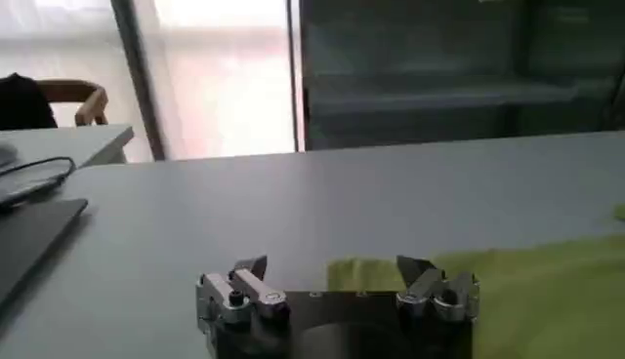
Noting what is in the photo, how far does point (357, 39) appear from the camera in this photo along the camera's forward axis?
1.252m

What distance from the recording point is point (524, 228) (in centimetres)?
29.3

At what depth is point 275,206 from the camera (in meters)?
0.340

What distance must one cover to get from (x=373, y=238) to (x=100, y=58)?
1.632m

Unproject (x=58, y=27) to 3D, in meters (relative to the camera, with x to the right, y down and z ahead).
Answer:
(-1.082, -0.659, 1.355)

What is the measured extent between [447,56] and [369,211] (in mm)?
1237

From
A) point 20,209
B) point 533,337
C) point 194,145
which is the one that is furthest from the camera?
point 194,145

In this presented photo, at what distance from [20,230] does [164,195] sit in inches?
4.98

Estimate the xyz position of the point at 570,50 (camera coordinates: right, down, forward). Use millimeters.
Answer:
(897, -465, 1116)

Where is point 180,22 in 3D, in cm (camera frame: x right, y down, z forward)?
(-57.3, -68.9, 137.3)

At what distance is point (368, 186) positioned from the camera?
0.371m

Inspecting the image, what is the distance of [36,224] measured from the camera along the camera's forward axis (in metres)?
0.296

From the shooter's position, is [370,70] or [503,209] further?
[370,70]

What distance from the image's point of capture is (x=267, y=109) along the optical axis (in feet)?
5.118

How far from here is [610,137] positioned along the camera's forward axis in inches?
19.29

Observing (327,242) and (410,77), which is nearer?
(327,242)

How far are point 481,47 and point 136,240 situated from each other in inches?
57.77

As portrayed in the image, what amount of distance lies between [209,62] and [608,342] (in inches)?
61.22

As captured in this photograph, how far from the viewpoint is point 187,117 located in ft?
5.110

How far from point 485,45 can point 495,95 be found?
428 mm

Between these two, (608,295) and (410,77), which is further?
(410,77)

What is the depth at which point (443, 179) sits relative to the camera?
38.3cm

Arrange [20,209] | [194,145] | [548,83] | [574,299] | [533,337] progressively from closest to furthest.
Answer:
[533,337] → [574,299] → [20,209] → [548,83] → [194,145]
